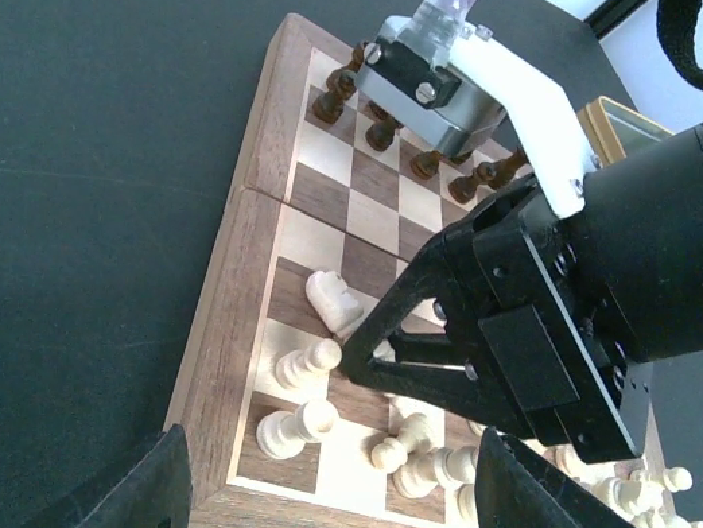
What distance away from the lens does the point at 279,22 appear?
0.341m

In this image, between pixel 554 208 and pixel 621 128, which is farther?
pixel 621 128

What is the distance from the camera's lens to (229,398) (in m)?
0.181

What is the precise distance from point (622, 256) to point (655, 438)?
25.0 cm

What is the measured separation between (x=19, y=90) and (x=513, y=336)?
0.216m

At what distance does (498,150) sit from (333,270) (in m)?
0.201

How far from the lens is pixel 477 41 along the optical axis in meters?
0.150

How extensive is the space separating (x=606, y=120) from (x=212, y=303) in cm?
38.3

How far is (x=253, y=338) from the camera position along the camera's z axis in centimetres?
19.7

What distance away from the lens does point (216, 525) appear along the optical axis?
0.159 m

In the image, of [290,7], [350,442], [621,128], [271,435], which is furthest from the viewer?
[621,128]

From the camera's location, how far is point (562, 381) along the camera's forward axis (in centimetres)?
12.9

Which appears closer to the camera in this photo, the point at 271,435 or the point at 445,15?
the point at 445,15

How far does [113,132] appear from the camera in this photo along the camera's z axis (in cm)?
23.2

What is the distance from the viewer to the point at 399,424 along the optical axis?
0.714 ft

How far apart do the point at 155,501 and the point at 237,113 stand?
0.779ft

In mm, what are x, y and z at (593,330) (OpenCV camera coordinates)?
(63, 17, 139)

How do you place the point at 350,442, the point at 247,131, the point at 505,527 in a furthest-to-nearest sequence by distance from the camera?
the point at 247,131
the point at 350,442
the point at 505,527

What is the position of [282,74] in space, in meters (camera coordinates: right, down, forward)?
(-0.037, -0.099, 0.279)

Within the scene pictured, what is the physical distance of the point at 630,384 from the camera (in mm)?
141

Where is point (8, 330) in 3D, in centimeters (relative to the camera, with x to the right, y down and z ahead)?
(-11.6, 2.3, 17.3)

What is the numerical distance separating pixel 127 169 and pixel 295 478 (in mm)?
147

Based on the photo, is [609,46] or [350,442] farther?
[609,46]
